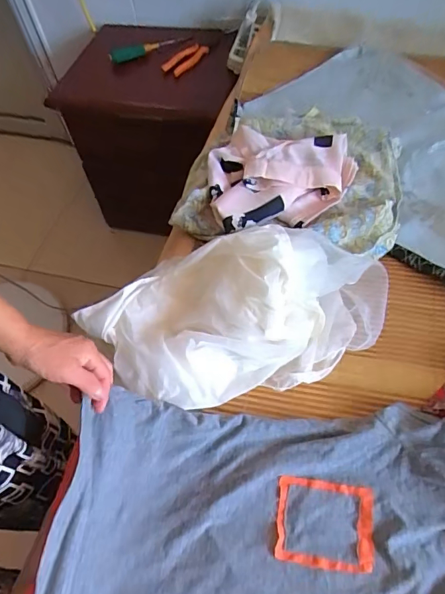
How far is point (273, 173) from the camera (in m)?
0.668
